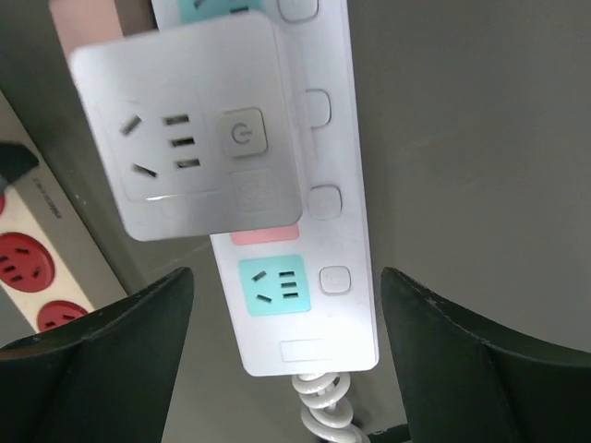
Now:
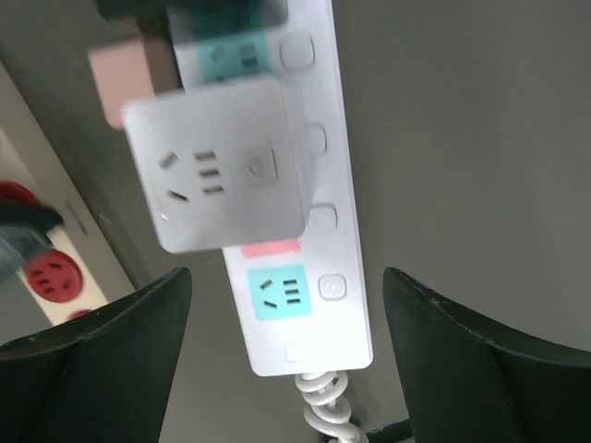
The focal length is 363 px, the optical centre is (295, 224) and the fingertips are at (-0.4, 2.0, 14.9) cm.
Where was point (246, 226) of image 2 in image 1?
[229, 209]
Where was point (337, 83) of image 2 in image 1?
[345, 39]
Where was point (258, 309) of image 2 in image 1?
[250, 304]
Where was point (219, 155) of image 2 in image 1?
[193, 119]
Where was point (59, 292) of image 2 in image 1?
[28, 280]
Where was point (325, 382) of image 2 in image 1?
[325, 383]
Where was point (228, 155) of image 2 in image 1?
[205, 118]
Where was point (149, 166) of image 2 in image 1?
[107, 133]
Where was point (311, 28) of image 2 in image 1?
out of view
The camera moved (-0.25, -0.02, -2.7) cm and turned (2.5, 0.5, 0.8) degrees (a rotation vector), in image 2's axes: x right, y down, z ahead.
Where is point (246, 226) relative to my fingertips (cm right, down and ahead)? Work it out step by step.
Same point in image 1: (229, 209)
Lens distortion: small
Without the rotation = (229, 209) rotated by (-2.5, -0.5, -0.8) degrees = (226, 226)
Parallax in x = 226 - 246 = -20 px
Pixels from centre = 226 - 295 = -69 px
Depth = (focal length * move right - pixels from centre * move ahead) / parallax = (363 * (-0.25) - (-69) * (-2.7)) / (-20) = (-90.75 - 186.3) / (-20) = -277.05 / (-20) = 13.9 cm
Right of the camera = (x - centre x) * depth / focal length = (246 - 295) * 13.9 / 363 = -1.9 cm
Down from the camera = (y - centre y) * depth / focal length = (226 - 224) * 13.9 / 363 = 0.1 cm
Offset = (right, down, depth) - fingertips = (-1.9, 0.1, 13.9) - (-0.4, 2.0, 14.9) = (-1.5, -1.9, -1.0) cm
Would closing now pinch that exact spot? no
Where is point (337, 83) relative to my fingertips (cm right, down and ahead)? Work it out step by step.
Same point in image 1: (345, 39)
Lens distortion: small
Without the rotation = (345, 39) rotated by (-2.5, -0.5, -0.8) degrees = (338, 58)
Parallax in y = 58 - 83 = -25 px
Pixels from centre = 58 - 224 = -166 px
Depth = (focal length * move down - pixels from centre * move ahead) / parallax = (363 * (-0.02) - (-166) * (-2.7)) / (-25) = (-7.26 - 448.2) / (-25) = -455.46 / (-25) = 18.2 cm
Right of the camera = (x - centre x) * depth / focal length = (337 - 295) * 18.2 / 363 = 2.1 cm
Down from the camera = (y - centre y) * depth / focal length = (83 - 224) * 18.2 / 363 = -7.1 cm
Offset = (right, down, depth) - fingertips = (2.1, -7.1, 18.2) - (-0.4, 2.0, 14.9) = (2.5, -9.1, 3.3) cm
Would closing now pinch that exact spot? no
